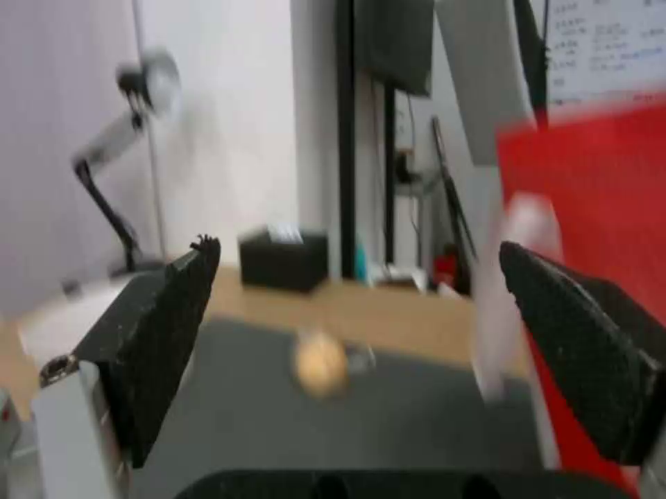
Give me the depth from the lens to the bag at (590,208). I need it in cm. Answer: 18.4 cm.
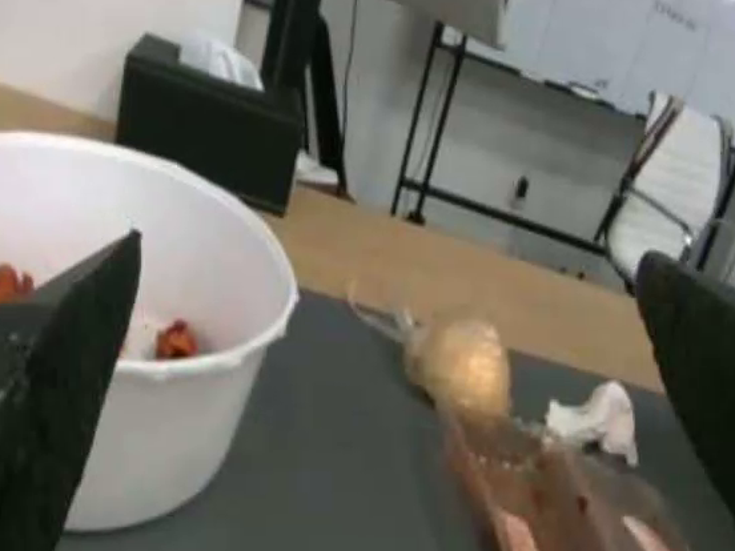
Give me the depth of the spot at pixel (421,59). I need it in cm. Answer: 304.8 cm.
